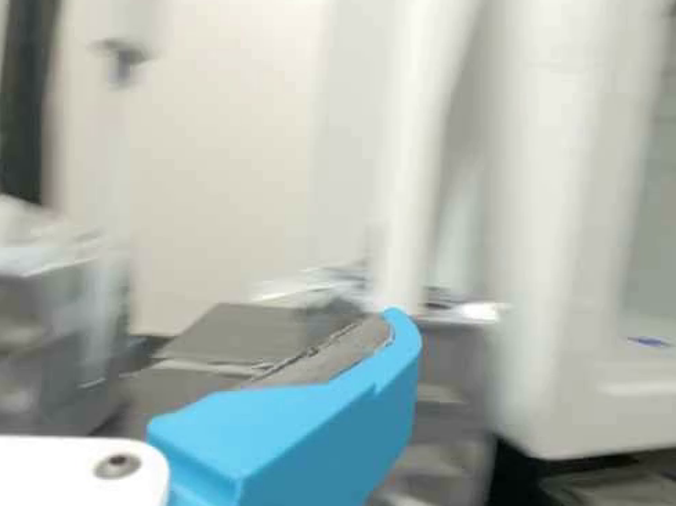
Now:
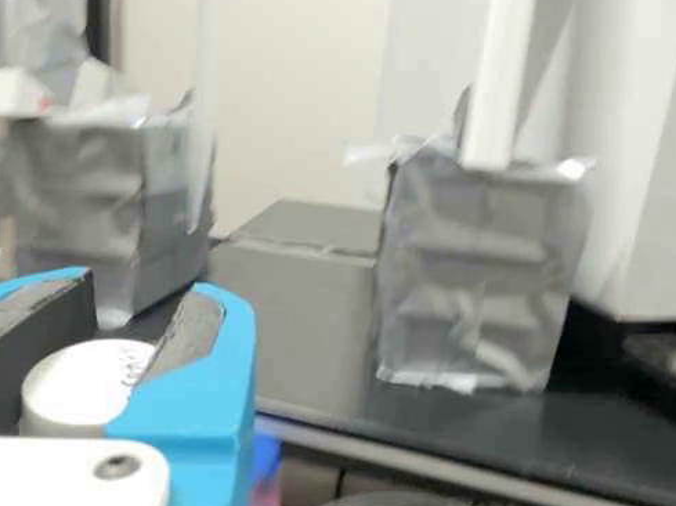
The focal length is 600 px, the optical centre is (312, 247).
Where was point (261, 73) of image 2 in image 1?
[200, 174]
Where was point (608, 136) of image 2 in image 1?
[514, 271]
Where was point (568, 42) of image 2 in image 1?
[472, 176]
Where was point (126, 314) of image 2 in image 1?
hidden
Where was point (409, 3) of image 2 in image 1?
[330, 125]
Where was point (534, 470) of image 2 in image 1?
out of view
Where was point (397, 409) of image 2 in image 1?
out of view
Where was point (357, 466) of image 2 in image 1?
out of view
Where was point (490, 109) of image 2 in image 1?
[394, 255]
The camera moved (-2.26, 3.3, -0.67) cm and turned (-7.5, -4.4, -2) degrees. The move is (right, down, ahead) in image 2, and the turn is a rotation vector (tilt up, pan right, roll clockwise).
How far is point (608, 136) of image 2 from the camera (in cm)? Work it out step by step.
In image 1: (514, 271)
Lens distortion: small
Without the rotation = (514, 271) rotated by (7.5, 4.4, 2) degrees = (568, 200)
Disparity in y = 200 - 136 = 64 px
Pixels from centre = 200 - 247 = -47 px
Depth = (focal length * move down - pixels from centre * move ahead) / disparity = (600 * 3.3 - (-47) * (-0.67)) / 64 = (1980 - 31.49) / 64 = 1948.51 / 64 = 30.4 cm
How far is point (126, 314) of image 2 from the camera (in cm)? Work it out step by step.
In image 1: hidden, so can't triangulate
Depth ≈ 35.2 cm
